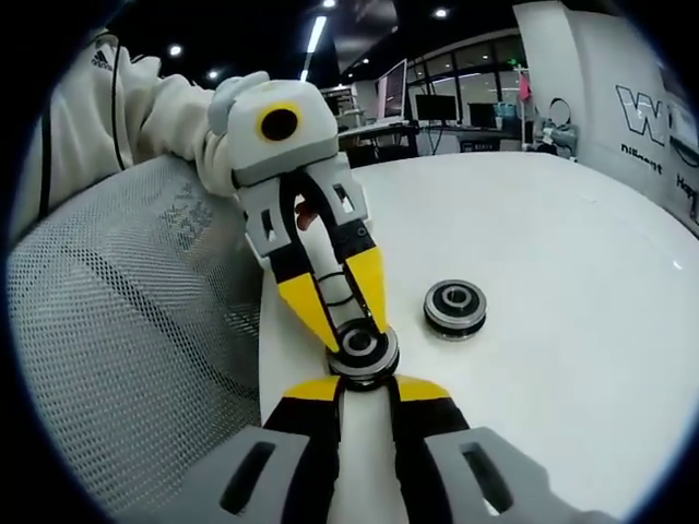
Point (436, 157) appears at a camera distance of 62.0 cm.
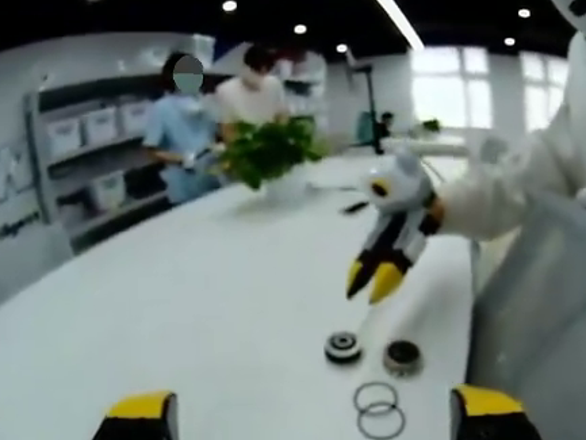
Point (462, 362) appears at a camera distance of 24.7 cm.
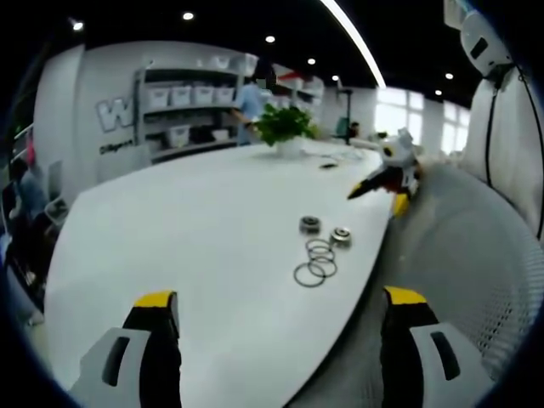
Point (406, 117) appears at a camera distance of 338.7 cm.
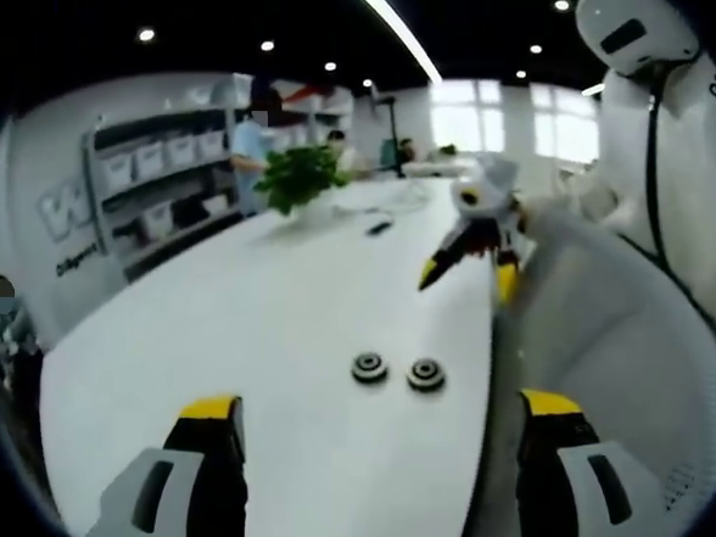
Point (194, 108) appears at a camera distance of 166.0 cm.
